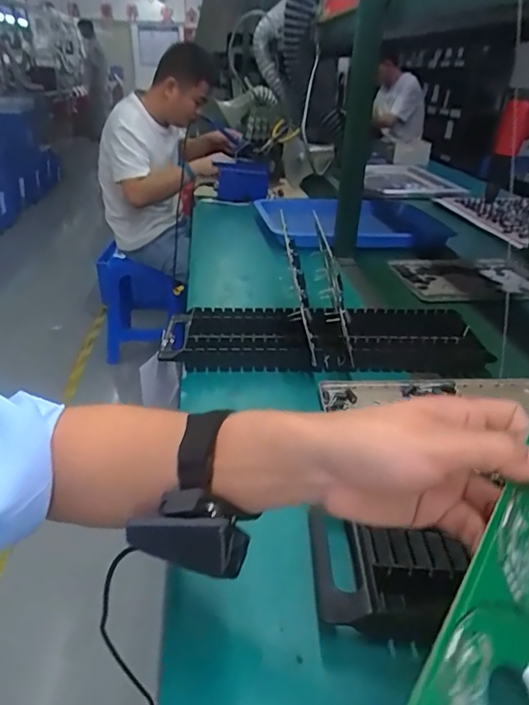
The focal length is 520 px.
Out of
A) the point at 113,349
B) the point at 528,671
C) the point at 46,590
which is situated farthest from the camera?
the point at 113,349

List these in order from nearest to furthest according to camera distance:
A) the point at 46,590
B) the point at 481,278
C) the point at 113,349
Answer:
the point at 46,590, the point at 481,278, the point at 113,349

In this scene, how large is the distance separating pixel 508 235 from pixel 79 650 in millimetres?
1237

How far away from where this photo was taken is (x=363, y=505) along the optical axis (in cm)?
28.5

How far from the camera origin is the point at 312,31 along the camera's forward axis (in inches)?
49.24

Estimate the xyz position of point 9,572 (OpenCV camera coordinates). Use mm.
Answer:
(-303, 261, 612)

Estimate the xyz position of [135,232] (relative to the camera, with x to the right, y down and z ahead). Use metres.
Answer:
(-0.432, -0.402, 1.730)

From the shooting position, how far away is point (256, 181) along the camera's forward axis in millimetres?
1395

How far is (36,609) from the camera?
614 mm

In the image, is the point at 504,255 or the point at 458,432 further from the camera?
the point at 504,255

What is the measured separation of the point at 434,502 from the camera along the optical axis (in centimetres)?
29.8

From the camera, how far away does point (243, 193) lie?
4.625ft

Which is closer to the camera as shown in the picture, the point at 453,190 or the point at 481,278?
the point at 481,278

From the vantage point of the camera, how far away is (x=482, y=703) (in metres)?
0.21

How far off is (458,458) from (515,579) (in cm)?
6.1

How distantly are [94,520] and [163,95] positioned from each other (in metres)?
1.48

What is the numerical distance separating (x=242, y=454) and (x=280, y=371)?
1.241ft

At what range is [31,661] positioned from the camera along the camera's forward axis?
59.9cm

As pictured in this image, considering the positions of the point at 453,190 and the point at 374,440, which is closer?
the point at 374,440

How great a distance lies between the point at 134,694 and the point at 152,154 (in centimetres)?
142.7

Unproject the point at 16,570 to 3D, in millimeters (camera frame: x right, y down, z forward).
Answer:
(-296, 261, 615)

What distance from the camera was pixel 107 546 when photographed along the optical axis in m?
0.63

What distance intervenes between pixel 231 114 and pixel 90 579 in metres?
2.00
